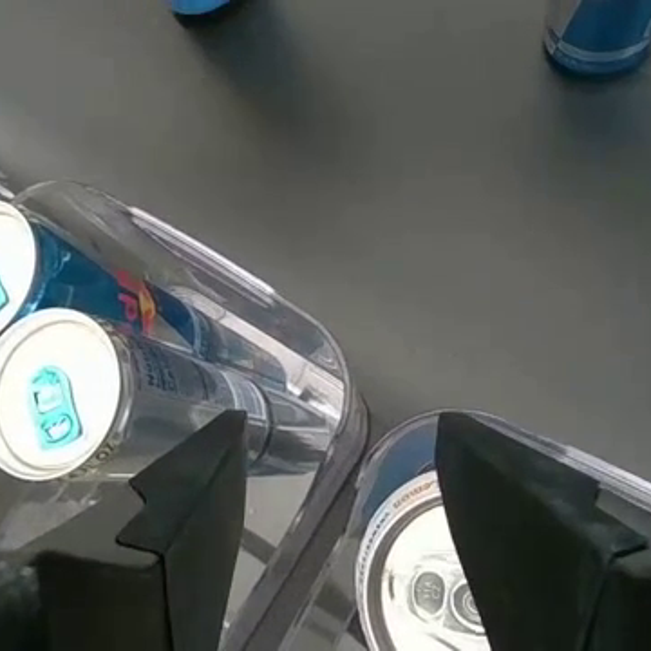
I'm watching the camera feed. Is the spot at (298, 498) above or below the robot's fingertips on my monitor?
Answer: below
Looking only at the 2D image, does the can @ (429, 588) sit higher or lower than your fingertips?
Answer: lower
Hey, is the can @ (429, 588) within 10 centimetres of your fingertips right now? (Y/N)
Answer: Y
